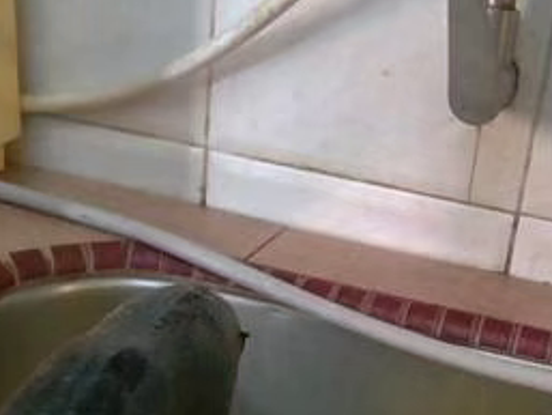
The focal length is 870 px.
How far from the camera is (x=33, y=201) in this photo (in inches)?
19.65

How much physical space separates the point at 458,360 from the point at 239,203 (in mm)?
184

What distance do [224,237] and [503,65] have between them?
7.33 inches

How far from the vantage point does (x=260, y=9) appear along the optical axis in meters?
0.468

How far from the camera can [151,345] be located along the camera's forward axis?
3.17 inches

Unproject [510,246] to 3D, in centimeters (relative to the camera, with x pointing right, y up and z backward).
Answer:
(13.4, -2.2, -48.0)

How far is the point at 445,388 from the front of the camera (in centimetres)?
40.9

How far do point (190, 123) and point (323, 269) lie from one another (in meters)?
0.129

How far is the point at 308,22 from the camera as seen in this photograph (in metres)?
0.490

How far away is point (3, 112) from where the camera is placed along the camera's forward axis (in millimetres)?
531

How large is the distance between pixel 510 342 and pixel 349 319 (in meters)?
0.080

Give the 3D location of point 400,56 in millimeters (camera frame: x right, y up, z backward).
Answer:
(69, 83, -476)

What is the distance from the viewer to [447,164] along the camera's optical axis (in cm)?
48.2

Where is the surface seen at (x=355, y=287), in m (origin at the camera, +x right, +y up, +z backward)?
(0.041, -0.041, -0.447)

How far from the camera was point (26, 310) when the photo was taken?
0.439 meters

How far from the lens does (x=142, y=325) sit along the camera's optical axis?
84mm
